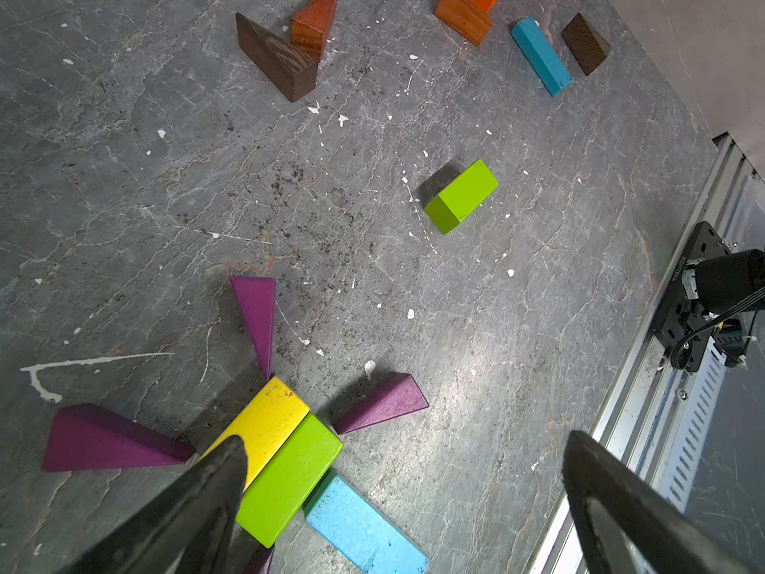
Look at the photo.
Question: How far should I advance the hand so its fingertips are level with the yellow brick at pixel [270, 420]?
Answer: Roughly 6.7 cm

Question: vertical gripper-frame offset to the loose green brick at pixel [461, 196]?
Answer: Up 2.0 cm

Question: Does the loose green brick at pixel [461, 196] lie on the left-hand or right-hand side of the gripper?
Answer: Right

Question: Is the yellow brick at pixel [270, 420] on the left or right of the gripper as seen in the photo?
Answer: Left

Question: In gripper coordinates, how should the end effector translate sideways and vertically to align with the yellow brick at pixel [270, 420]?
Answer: Left 7.8 cm; down 6.6 cm

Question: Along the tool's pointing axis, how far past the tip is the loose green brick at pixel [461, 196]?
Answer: Roughly 20.6 cm

